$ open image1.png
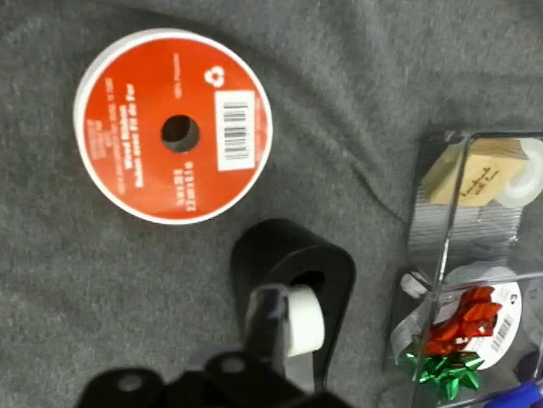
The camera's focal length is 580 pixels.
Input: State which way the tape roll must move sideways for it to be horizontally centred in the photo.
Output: Right
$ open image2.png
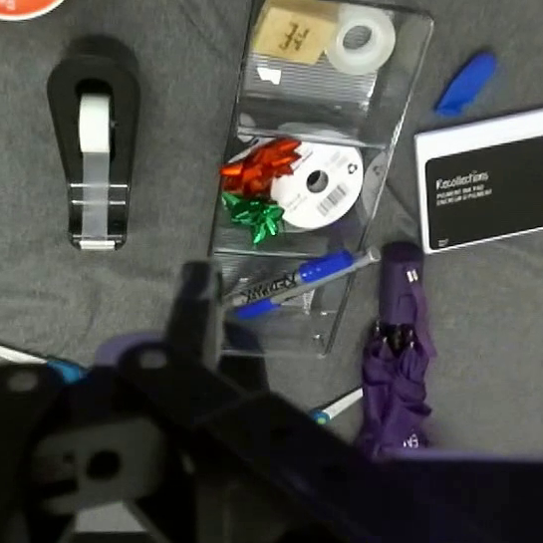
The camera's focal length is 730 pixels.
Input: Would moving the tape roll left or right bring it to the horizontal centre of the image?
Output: Left
